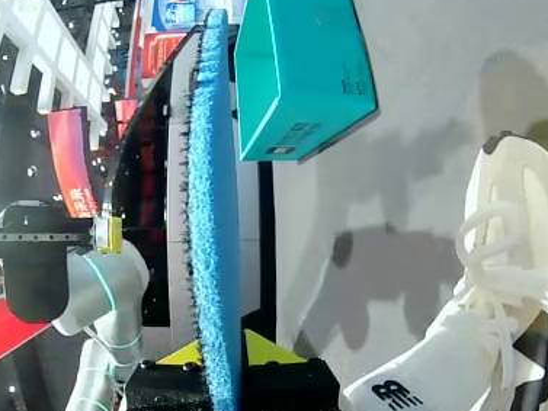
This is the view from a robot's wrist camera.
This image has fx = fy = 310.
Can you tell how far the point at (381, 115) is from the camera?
Close to 38.5 centimeters.

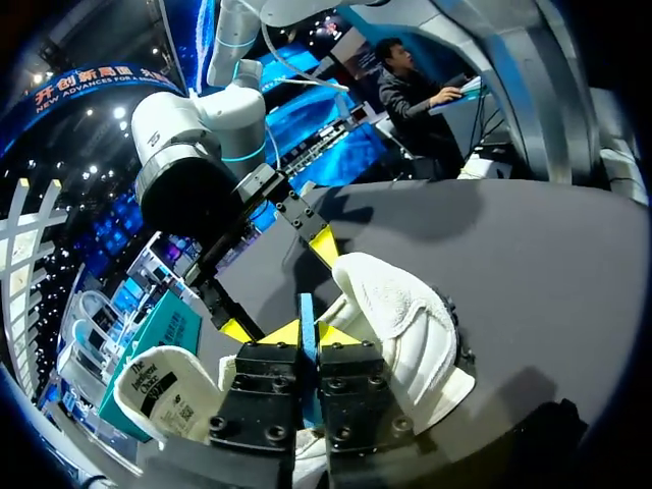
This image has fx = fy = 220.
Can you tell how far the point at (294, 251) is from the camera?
Close to 50.1 centimeters.

